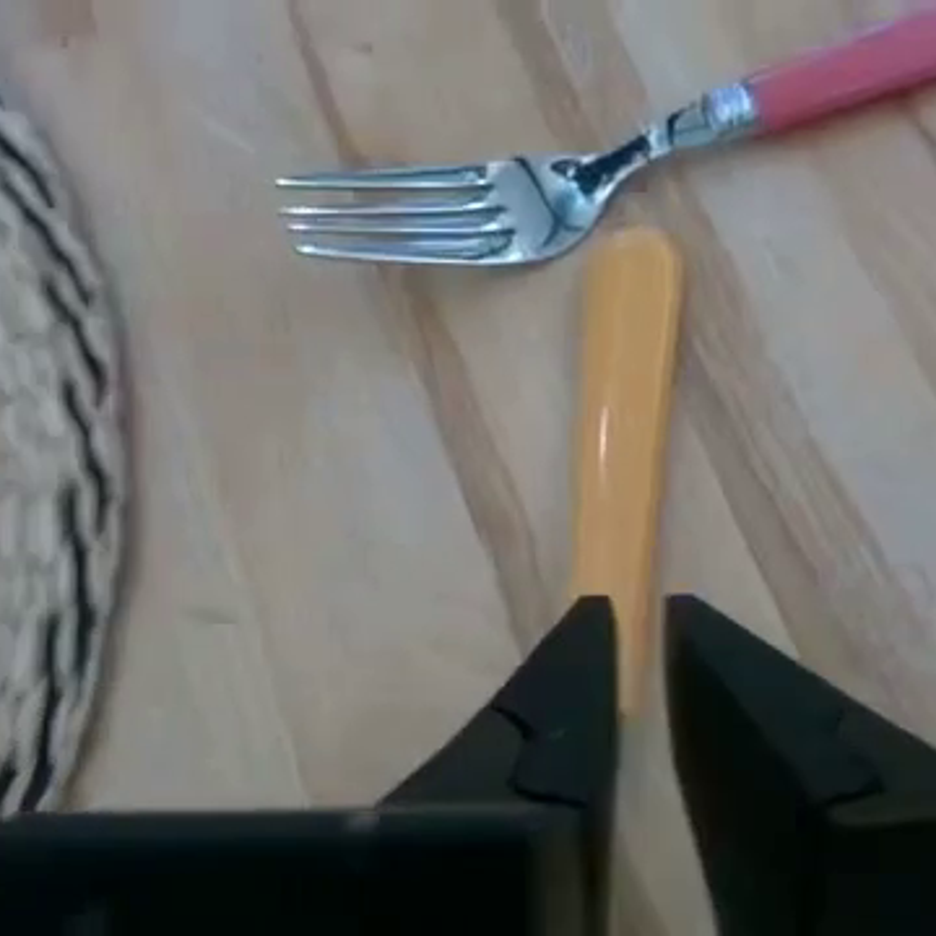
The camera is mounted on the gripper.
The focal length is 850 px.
[request] What direction, left or right, puts the gripper in line with the red-handled fork at (497, 209)?
[reply] From the hand's current position, the red-handled fork at (497, 209) is to the left.
[request] Quick one: in the hand's frame, is the red-handled fork at (497, 209) up or down from the tool line, and how far?
[reply] Measured in the wrist cam image, the red-handled fork at (497, 209)'s vertical distance from the end effector's aim line is 4.8 centimeters up.
